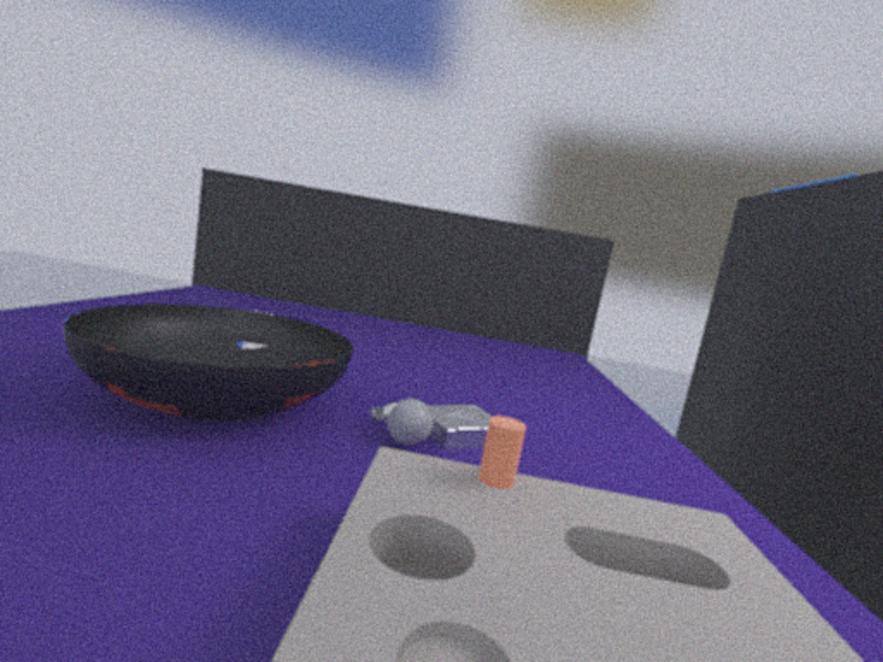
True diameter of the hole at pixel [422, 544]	47 mm
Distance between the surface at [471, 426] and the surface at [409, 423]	67 mm
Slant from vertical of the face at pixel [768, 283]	0 degrees
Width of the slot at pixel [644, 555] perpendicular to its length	35 mm
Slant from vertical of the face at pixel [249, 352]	52 degrees
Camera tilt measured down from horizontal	9 degrees
